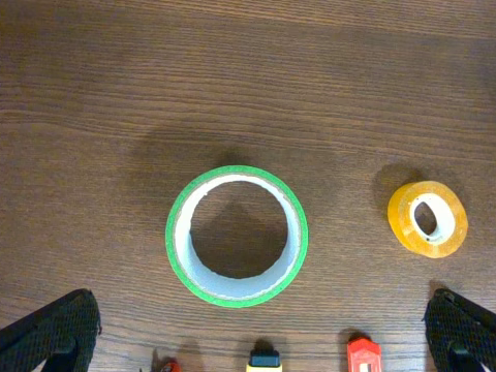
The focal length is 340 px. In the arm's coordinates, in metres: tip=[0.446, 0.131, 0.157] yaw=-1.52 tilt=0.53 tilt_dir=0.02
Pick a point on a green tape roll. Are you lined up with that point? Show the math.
Green tape roll: at (229, 292)
Going straight down, the gripper lands at: (259, 246)
Offset right in the picture ≈ -0.018 m
Offset up in the picture ≈ -0.025 m
Picture right, in the arm's axes = (cos(yaw), sin(yaw)) = (cos(-1.52), sin(-1.52)) = (0.051, -0.999)
Picture up, in the arm's axes = (-sin(yaw), cos(yaw)) = (0.999, 0.051)
Move = offset right × picture right + offset up × picture up = -0.018 × (0.051, -0.999) + (-0.025) × (0.999, 0.051) = (-0.026, 0.017) m
New position = tip + move = (0.446, 0.131) + (-0.026, 0.017) = (0.420, 0.148) m
Distance to move = √((-0.026)² + 0.017²) = 0.031 m
Lined up (within 0.02 m)? 0.031 ≥ 0.02, so no
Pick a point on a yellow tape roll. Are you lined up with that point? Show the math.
Yellow tape roll: at (436, 244)
Going straight down, the gripper lands at: (259, 246)
Offset right in the picture ≈ 0.132 m
Offset up in the picture ≈ 0.004 m
Picture right, in the arm's axes = (cos(yaw), sin(yaw)) = (cos(-1.52), sin(-1.52)) = (0.051, -0.999)
Picture up, in the arm's axes = (-sin(yaw), cos(yaw)) = (0.999, 0.051)
Move = offset right × picture right + offset up × picture up = 0.132 × (0.051, -0.999) + 0.004 × (0.999, 0.051) = (0.011, -0.132) m
New position = tip + move = (0.446, 0.131) + (0.011, -0.132) = (0.457, -0.001) m
Distance to move = √(0.011² + (-0.132)²) = 0.132 m
Lined up (within 0.02 m)? 0.132 ≥ 0.02, so no
